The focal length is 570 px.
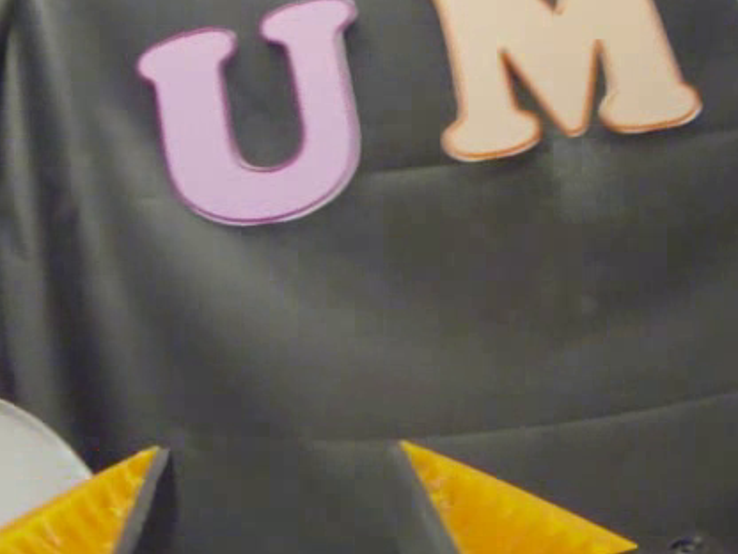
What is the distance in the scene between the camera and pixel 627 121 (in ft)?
2.050

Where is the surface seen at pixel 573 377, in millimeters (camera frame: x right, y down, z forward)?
(243, 141, 637)

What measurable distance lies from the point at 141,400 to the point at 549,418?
0.508 m

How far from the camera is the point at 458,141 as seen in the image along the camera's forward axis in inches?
25.45

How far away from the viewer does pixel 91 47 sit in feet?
2.281

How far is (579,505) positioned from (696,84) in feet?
2.038

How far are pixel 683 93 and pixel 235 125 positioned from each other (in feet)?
1.922

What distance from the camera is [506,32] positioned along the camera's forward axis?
637mm

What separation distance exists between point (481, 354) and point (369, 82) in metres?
0.393

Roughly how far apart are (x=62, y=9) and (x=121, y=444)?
747 mm

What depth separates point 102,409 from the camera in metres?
0.693

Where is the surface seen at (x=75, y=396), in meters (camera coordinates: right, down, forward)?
(-0.379, 0.197, 0.676)

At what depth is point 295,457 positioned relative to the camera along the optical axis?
673mm

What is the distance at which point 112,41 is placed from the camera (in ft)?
2.274

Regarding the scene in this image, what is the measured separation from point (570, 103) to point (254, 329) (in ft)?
1.611

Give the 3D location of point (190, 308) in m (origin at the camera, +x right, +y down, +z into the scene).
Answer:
(-0.219, 0.048, 0.687)

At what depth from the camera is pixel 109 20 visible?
69.2 cm

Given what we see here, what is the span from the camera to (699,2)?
610 millimetres
